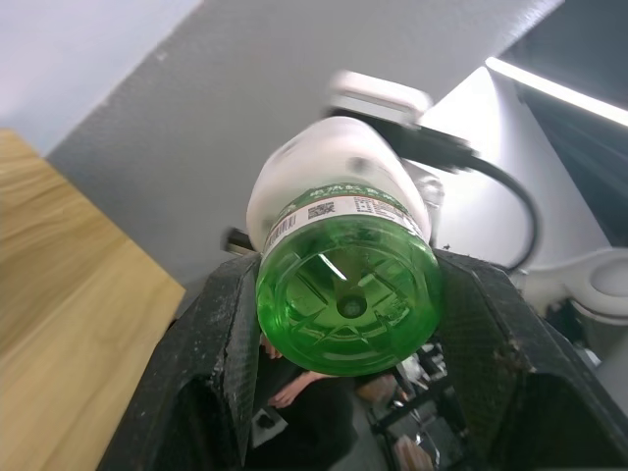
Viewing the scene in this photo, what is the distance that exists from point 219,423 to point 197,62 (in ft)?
2.307

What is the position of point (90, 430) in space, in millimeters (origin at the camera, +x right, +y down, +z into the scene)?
(-171, 153, 302)

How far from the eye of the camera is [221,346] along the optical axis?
0.206 ft

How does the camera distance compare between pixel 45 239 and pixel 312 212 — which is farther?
pixel 45 239

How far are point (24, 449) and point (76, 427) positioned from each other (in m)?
0.039

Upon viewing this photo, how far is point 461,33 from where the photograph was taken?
0.691m

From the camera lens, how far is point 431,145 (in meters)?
0.165

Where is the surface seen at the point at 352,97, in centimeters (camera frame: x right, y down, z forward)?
(1.8, -5.8, 16.6)

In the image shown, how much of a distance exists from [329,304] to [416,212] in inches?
1.77

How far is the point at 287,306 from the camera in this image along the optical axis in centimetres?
8.9

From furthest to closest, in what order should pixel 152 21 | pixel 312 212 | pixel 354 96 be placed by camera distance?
pixel 152 21, pixel 354 96, pixel 312 212

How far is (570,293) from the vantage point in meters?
0.274

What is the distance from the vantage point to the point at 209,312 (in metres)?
0.070

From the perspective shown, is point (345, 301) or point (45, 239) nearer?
point (345, 301)

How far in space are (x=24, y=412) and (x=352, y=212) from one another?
31.1 centimetres

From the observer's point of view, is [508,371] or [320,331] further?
[320,331]

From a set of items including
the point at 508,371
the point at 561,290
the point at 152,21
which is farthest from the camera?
the point at 152,21

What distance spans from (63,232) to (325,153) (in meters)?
0.425

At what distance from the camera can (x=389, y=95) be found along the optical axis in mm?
161

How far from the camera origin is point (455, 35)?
691 millimetres

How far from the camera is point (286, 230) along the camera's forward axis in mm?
87

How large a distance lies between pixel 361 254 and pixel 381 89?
0.103 m

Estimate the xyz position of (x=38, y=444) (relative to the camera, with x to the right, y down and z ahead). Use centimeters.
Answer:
(-18.6, 14.4, 26.7)
